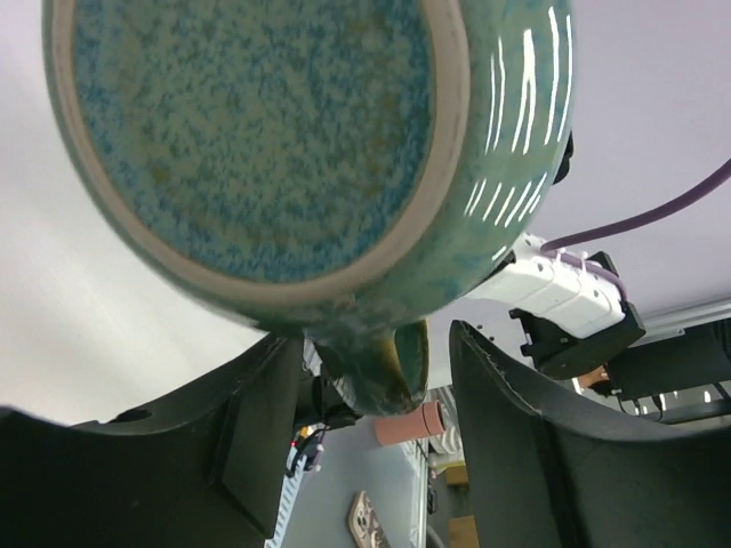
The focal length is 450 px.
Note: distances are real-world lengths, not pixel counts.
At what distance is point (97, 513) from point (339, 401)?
1.722 ft

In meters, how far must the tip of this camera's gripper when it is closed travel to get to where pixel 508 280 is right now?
0.224

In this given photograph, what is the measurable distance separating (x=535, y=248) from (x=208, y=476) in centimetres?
33.8

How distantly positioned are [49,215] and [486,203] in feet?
1.405

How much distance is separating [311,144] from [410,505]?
1021 millimetres

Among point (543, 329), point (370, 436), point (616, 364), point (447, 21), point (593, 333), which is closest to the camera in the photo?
point (447, 21)

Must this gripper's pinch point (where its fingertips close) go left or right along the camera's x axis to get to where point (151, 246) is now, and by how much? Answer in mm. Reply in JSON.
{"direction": "left", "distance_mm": 44}

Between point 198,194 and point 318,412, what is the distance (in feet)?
1.727

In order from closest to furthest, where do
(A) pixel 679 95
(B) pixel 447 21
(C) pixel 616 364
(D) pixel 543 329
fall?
(B) pixel 447 21, (D) pixel 543 329, (A) pixel 679 95, (C) pixel 616 364

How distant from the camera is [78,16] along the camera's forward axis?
73 millimetres

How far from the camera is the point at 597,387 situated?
0.951 m

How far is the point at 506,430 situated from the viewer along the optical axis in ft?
0.265

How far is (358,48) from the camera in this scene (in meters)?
0.067

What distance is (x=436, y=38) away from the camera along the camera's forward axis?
65 mm

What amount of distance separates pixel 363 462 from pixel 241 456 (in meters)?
0.786

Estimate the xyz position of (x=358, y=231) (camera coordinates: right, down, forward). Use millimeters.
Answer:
(-2, -8, 77)

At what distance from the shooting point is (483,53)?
0.067m

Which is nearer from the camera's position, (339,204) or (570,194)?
(339,204)

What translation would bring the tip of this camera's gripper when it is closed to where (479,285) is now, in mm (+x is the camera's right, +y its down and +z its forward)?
(82, -10, 195)

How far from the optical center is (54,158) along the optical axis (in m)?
0.403

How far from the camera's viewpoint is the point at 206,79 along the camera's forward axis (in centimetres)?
7.2

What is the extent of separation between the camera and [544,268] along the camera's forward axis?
356 millimetres

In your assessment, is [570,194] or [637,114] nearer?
[637,114]

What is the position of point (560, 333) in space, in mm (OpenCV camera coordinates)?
(197, 62, 463)

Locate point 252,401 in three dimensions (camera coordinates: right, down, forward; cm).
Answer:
(-2.4, 2.6, 9.0)

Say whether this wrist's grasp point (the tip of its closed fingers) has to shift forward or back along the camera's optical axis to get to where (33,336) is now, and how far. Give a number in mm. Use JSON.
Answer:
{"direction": "forward", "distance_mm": 190}
